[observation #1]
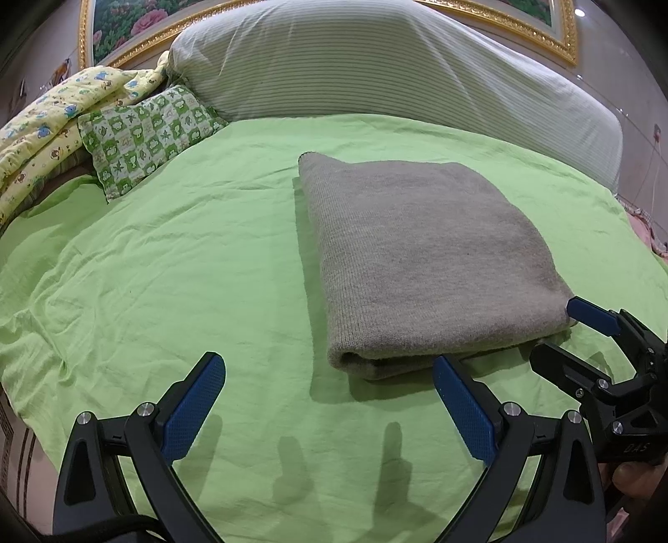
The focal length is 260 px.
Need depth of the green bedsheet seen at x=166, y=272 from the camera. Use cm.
23.6
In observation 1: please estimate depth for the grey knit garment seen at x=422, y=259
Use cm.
18.0
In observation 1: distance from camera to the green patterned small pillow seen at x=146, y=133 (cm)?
41.3
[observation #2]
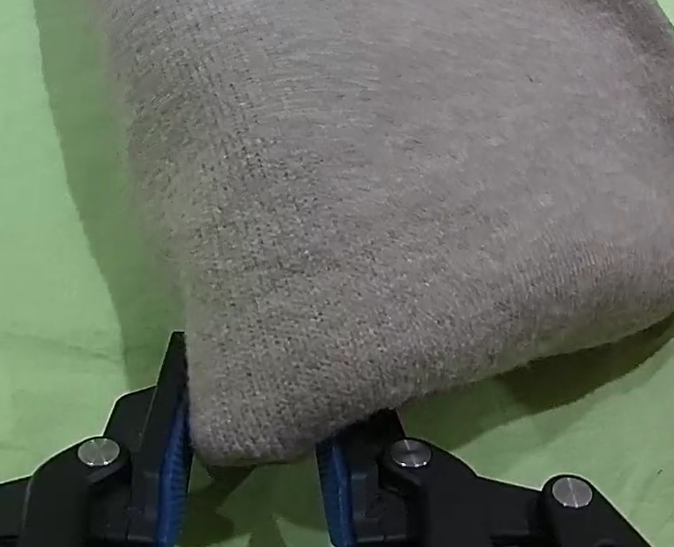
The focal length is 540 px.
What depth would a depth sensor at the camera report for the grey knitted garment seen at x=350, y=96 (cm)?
10.9
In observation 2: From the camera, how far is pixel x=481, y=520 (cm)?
7.0
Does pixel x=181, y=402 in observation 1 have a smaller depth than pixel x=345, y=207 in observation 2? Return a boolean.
true
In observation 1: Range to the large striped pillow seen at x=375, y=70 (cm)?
42.8
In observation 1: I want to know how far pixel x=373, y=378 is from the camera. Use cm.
15.8
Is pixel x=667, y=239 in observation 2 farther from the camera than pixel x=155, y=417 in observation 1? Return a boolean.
true
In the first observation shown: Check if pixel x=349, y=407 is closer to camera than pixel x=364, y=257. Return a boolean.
true
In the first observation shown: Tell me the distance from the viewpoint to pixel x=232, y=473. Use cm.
11.5
